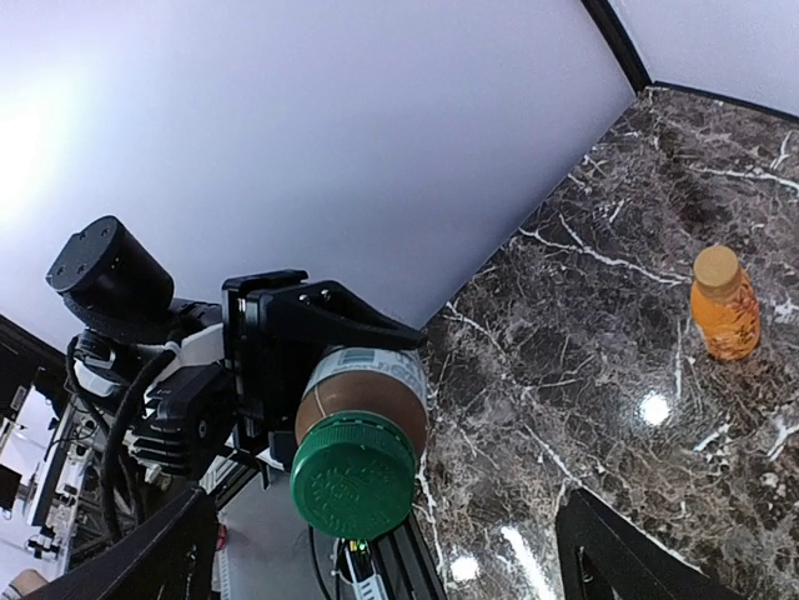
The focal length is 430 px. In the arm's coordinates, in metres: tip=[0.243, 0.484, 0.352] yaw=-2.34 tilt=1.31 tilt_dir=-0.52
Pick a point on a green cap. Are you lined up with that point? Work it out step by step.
Green cap: at (353, 471)
Going straight down, the gripper lands at: (657, 561)
Error right in the image ≈ -0.020 m
Error up in the image ≈ 0.019 m
Image right, in the arm's axes = (cos(yaw), sin(yaw)) = (cos(-2.34), sin(-2.34)) = (-0.696, -0.718)
Image up, in the arm's axes = (-sin(yaw), cos(yaw)) = (0.718, -0.696)
Move = error right × image right + error up × image up = -0.020 × (-0.696, -0.718) + 0.019 × (0.718, -0.696) = (0.028, 0.001) m
Target = tip + move = (0.243, 0.484) + (0.028, 0.001) = (0.271, 0.485) m
Distance to move = √(0.028² + 0.001²) = 0.028 m
Lined up (within 0.02 m)? 0.028 ≥ 0.02, so no
